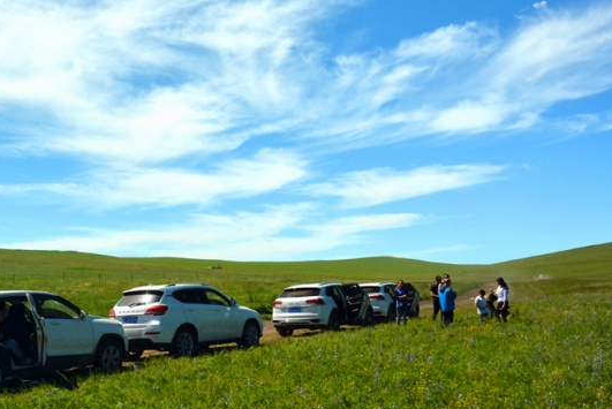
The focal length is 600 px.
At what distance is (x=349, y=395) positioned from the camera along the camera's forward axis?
911cm

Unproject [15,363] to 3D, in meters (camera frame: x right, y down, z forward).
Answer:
(-5.67, 3.11, 11.27)

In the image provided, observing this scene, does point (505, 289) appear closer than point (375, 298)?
Yes

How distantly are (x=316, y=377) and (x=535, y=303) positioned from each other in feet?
68.8

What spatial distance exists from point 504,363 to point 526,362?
49 centimetres

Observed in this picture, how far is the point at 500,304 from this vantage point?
21100mm

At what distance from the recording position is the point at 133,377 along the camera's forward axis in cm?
1103

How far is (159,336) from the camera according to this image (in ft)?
48.8

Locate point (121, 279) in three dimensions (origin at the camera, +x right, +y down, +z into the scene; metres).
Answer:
(-20.66, 8.42, 65.82)

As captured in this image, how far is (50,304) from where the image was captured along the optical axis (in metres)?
29.0

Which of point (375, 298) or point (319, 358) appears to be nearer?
point (319, 358)

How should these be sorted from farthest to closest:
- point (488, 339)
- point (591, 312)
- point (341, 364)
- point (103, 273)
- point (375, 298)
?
point (103, 273) > point (375, 298) > point (591, 312) > point (488, 339) > point (341, 364)

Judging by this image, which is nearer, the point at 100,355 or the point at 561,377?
the point at 561,377

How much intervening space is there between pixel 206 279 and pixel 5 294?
61019 millimetres

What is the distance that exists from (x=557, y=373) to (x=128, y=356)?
30.4ft

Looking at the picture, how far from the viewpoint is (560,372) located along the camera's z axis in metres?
10.4

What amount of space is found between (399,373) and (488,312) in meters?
12.5

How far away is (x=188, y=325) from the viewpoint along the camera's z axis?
1565 cm

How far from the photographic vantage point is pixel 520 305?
2828cm

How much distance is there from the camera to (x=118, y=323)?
44.9 feet

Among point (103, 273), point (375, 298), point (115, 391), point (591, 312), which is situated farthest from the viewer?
point (103, 273)

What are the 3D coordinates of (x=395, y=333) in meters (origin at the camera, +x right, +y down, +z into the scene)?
(2.54, 3.71, 17.47)

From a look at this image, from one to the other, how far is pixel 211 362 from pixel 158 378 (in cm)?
194
